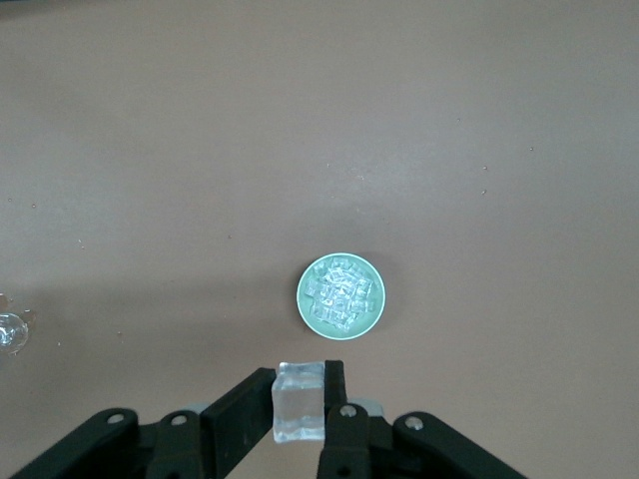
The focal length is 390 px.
* **estimated width of the green bowl seen at (339,292):** 135 mm
* **the green bowl seen at (339,292) camera range:** 596 mm
